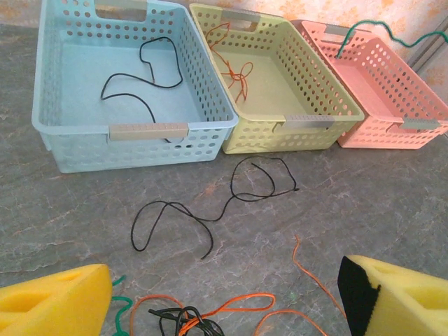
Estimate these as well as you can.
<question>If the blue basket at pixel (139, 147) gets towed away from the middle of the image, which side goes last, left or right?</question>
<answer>right</answer>
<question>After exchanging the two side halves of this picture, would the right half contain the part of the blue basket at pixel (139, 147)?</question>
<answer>yes</answer>
